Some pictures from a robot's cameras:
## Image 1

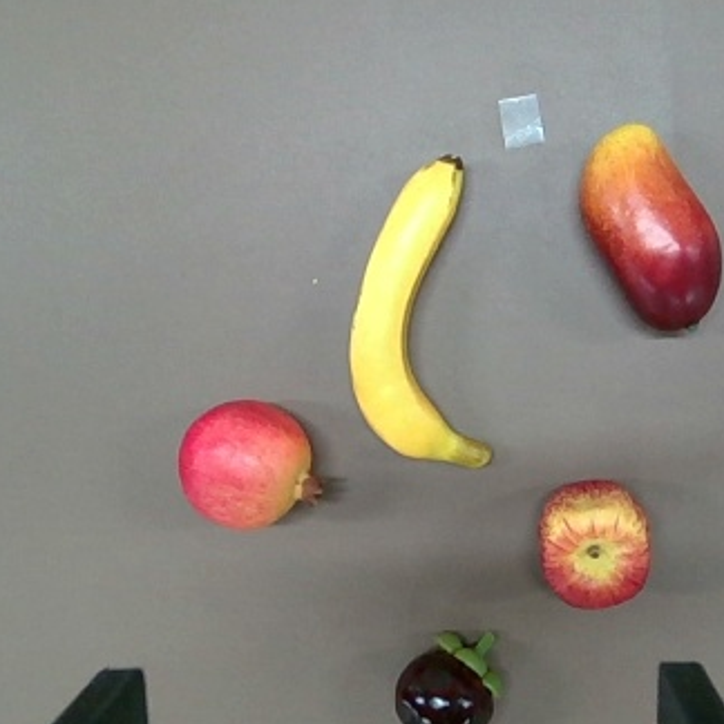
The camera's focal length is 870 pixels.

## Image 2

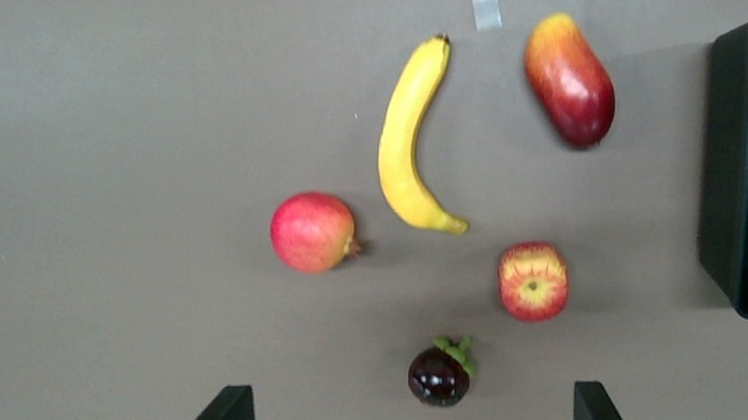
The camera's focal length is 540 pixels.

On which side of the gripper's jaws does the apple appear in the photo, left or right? Right
